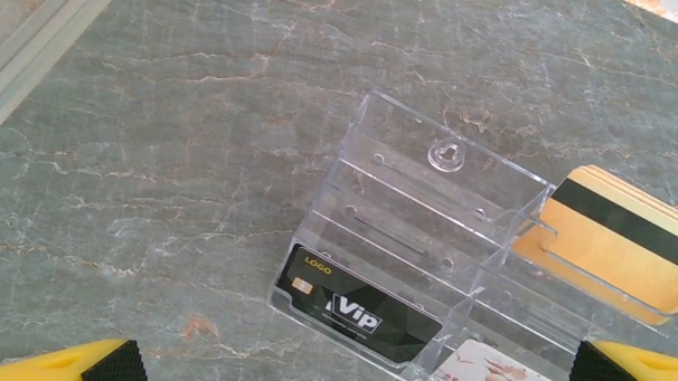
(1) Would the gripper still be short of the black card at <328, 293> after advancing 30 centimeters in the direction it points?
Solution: no
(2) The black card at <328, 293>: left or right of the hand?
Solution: left
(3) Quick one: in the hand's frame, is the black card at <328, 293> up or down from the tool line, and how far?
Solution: down: 8.1 centimeters
